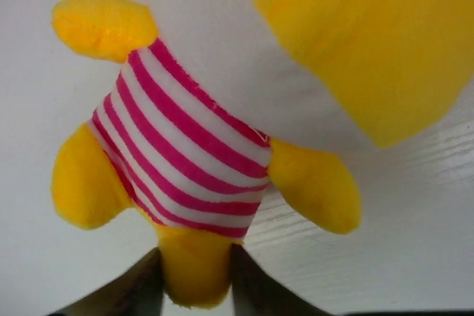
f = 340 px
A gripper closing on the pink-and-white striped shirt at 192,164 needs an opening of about 7.7 centimeters.
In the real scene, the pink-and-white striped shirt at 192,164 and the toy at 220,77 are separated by 3.2 centimeters, point to point.
